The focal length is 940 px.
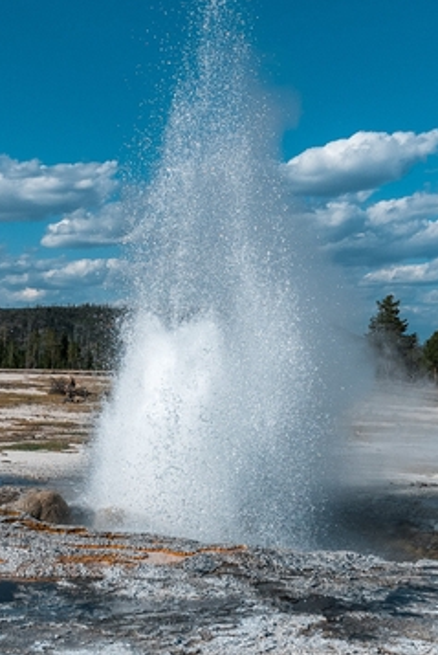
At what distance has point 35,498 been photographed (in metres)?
18.3

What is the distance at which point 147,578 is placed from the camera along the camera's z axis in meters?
13.1

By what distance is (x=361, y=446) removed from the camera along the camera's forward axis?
3397 centimetres

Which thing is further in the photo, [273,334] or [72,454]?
[72,454]

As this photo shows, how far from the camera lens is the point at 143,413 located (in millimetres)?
21361

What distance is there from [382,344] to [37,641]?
231 ft

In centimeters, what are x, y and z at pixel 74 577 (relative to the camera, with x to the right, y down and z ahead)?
(-211, 364, 1333)

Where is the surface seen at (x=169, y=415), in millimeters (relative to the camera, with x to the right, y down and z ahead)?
(-1119, 2020, 20950)

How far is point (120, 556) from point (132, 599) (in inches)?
84.6

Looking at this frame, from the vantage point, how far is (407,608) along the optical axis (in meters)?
12.0

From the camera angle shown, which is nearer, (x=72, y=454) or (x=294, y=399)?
(x=294, y=399)

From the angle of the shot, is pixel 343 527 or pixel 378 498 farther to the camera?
pixel 378 498

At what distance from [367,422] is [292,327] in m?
23.8

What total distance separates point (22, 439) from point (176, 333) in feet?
49.9

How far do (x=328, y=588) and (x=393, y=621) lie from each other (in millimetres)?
1703

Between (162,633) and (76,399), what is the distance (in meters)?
51.7

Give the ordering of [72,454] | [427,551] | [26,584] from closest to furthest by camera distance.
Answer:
[26,584]
[427,551]
[72,454]

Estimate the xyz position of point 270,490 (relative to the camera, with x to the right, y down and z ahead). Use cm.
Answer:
(114, 367, 2067)

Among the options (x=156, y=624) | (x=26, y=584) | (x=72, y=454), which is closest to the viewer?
(x=156, y=624)

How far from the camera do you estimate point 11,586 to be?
1292cm

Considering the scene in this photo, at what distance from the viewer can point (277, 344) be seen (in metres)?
21.4

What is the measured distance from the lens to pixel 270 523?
18401 millimetres

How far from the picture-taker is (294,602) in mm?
12068
